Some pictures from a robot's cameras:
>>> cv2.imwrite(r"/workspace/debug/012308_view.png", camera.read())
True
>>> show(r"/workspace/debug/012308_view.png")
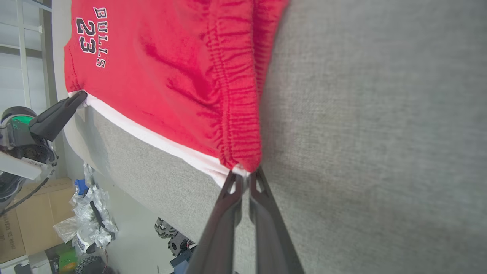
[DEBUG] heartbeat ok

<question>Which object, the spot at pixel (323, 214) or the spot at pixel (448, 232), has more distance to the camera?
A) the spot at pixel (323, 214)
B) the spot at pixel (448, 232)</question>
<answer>A) the spot at pixel (323, 214)</answer>
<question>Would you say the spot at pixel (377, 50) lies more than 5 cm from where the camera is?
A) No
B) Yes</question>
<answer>B) Yes</answer>
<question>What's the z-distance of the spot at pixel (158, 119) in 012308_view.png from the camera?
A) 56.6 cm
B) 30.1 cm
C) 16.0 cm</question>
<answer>C) 16.0 cm</answer>
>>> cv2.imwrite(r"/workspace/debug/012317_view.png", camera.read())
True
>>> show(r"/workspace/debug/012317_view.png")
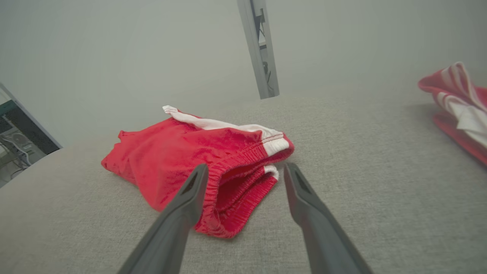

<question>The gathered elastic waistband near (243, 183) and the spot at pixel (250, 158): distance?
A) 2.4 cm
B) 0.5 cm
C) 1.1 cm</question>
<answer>A) 2.4 cm</answer>
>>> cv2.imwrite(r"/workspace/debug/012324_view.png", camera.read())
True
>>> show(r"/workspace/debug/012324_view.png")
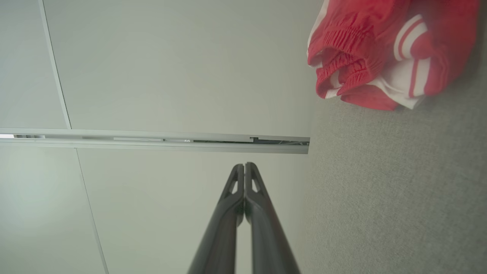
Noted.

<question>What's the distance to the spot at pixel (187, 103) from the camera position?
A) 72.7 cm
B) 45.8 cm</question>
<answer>A) 72.7 cm</answer>
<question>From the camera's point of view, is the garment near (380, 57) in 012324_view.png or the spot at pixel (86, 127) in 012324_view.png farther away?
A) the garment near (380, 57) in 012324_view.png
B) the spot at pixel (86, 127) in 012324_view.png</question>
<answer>B) the spot at pixel (86, 127) in 012324_view.png</answer>
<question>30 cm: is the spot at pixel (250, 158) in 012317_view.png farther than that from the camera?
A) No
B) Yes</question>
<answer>A) No</answer>
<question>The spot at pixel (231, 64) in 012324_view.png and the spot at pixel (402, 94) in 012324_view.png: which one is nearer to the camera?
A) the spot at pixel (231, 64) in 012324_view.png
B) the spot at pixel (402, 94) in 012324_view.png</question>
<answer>B) the spot at pixel (402, 94) in 012324_view.png</answer>
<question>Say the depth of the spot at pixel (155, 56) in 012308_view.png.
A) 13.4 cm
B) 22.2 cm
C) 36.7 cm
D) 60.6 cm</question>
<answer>A) 13.4 cm</answer>
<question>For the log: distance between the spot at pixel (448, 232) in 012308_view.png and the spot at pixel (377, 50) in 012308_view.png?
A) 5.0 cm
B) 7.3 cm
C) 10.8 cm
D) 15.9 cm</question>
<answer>B) 7.3 cm</answer>
